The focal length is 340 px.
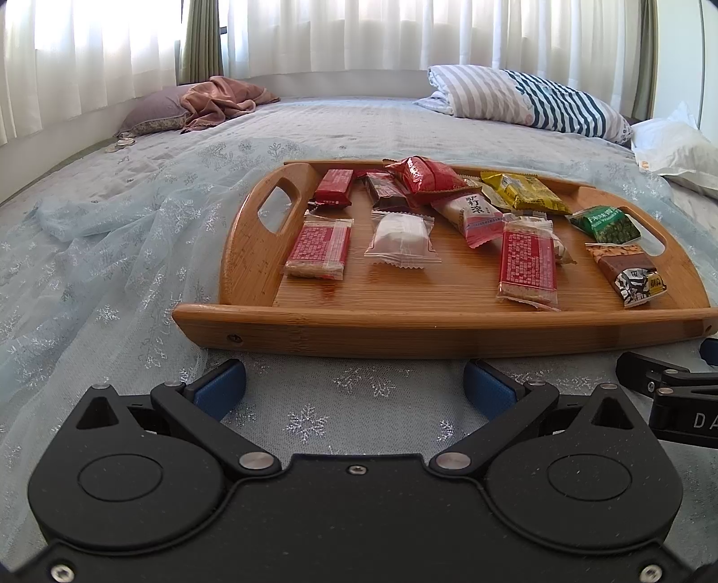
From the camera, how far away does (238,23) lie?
1195 millimetres

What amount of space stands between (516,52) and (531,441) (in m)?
1.777

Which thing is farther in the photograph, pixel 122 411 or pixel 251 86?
pixel 251 86

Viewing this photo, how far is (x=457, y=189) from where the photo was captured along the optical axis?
0.259 metres

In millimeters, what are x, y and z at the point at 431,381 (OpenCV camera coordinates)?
(33, 44, 145)

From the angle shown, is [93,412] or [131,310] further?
[131,310]

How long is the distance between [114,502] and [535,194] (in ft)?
1.172

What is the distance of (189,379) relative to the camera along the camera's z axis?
5.48 inches

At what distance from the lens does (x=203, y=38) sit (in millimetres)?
1113

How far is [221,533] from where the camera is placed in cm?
3.9

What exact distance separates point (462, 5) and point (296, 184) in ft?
5.093

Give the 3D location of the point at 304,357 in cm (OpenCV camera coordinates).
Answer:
(-2.5, 3.5, 15.6)

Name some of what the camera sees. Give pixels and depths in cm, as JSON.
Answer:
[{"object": "pink cloth", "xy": [224, 101], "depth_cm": 88.9}, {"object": "red cracker pack", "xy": [320, 245], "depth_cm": 21.8}, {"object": "green pea bag", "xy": [605, 224], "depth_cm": 23.0}, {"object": "brown nut pack", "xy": [628, 271], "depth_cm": 18.1}, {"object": "bamboo tray", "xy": [404, 323], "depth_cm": 14.1}, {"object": "red puffed bag", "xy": [426, 174], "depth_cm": 26.7}]

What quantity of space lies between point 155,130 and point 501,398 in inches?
48.12

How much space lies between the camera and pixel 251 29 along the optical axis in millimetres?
1228

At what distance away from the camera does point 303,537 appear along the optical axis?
0.134 ft

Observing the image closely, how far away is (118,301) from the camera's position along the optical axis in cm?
16.9

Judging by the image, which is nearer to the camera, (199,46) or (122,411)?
(122,411)
